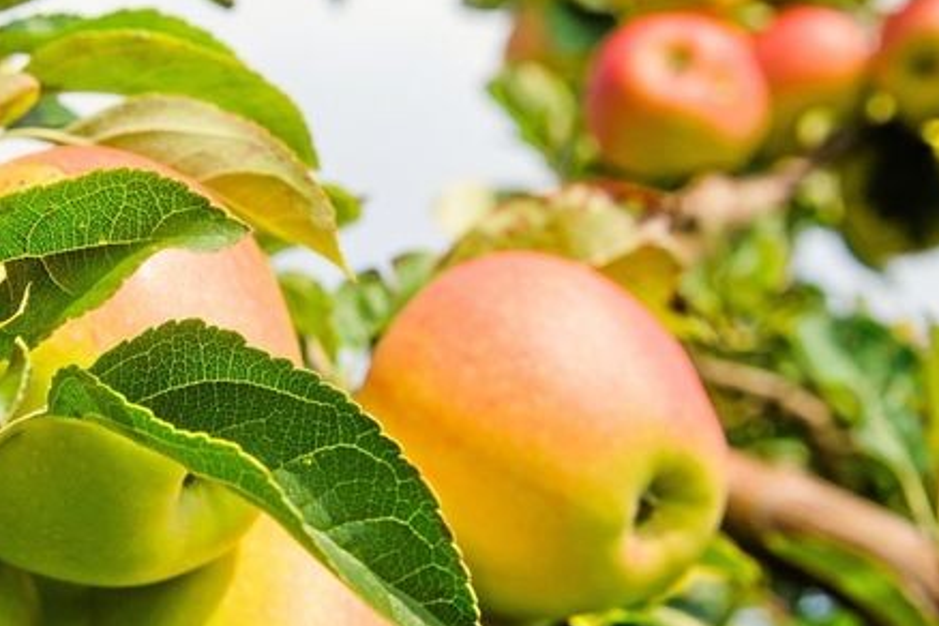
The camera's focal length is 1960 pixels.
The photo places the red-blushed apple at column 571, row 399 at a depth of 40.8 cm.
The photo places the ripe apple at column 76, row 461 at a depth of 32.5 cm.
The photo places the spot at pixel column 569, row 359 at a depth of 41.7 cm.
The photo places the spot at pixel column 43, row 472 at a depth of 32.7 cm.
